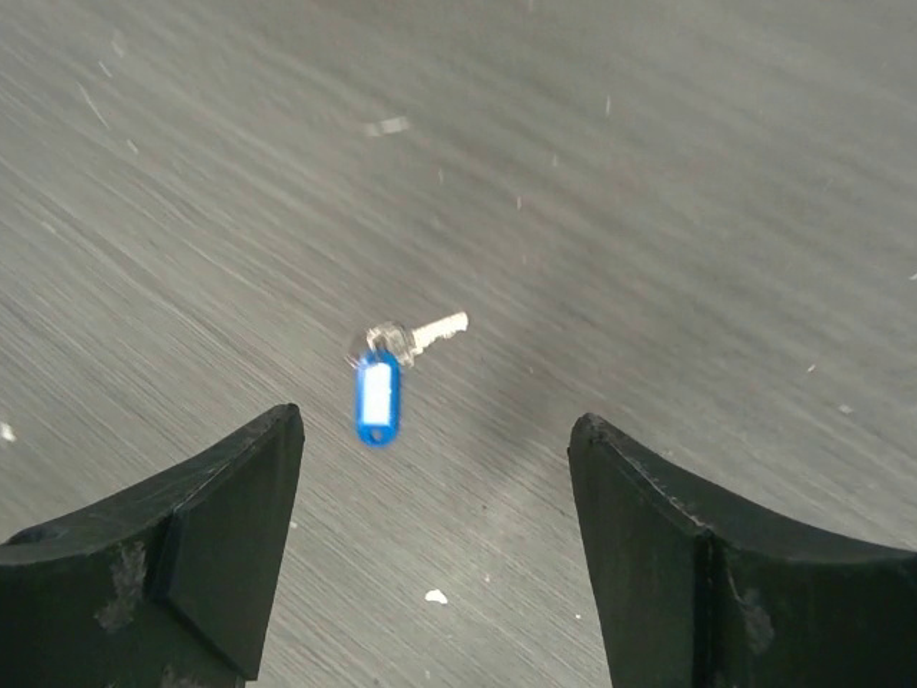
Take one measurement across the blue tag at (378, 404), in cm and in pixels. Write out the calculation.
Real span ≈ 4.9 cm
Edge pixels: (378, 351), (378, 447)
Span in the image = 447 − 351 = 96 px
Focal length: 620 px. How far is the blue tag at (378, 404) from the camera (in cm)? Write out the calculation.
Distance from the camera = focal length × real span ÷ span in the image = 620 × 4.9 ÷ 96 = 31.6 cm
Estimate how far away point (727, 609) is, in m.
0.070
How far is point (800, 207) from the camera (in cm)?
27.7
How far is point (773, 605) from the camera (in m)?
0.060
